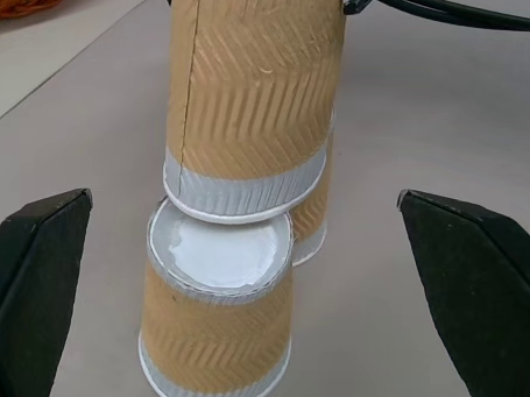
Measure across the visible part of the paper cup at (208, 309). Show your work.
True size ≈ 5.5 cm
Endpoints: (143, 304), (291, 316)
Size in the image = √((291 - 143)² + (316 - 304)²) = 148 px
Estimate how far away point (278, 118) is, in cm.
13.2
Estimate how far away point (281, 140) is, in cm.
13.7
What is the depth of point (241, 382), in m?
0.173
